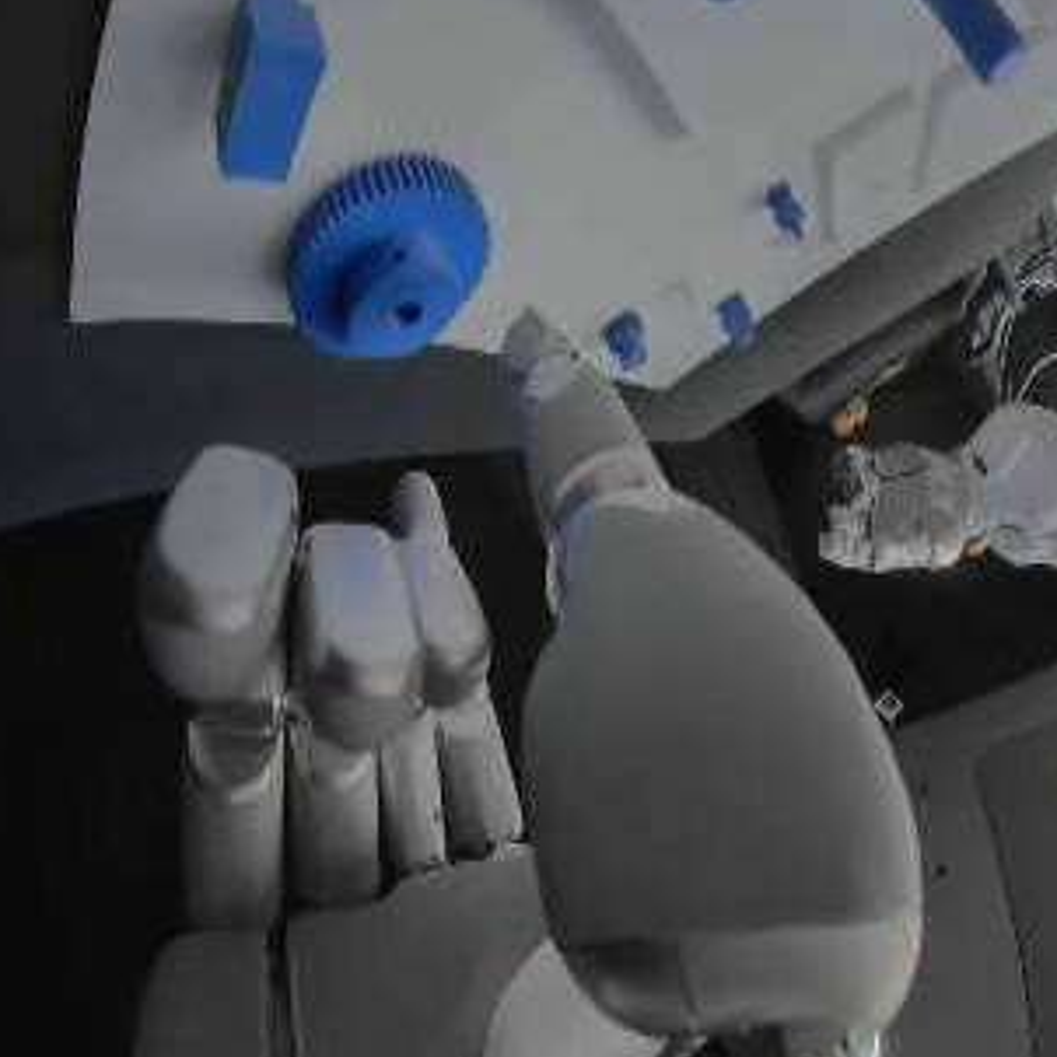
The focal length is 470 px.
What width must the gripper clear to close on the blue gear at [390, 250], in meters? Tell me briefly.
The true width of the blue gear at [390, 250] is 0.056 metres.

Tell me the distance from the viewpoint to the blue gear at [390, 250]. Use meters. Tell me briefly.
Seen from the camera, the blue gear at [390, 250] lies at a depth of 0.107 metres.

